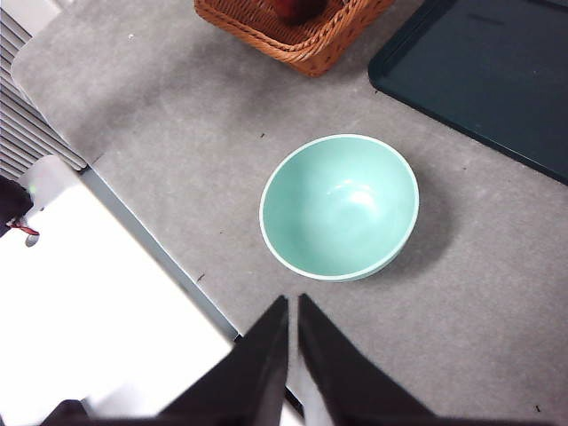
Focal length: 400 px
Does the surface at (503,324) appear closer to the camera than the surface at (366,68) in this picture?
Yes.
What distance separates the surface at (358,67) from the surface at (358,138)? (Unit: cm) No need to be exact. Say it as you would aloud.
Fourteen centimetres.
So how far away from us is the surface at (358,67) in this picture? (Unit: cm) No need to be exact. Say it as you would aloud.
Forty-one centimetres.
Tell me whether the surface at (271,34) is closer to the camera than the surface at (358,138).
No.
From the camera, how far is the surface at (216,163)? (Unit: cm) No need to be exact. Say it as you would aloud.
Forty-two centimetres.
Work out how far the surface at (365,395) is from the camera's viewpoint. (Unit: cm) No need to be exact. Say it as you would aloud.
Seven centimetres.
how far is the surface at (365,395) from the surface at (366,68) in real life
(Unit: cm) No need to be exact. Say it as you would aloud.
Thirty-nine centimetres.
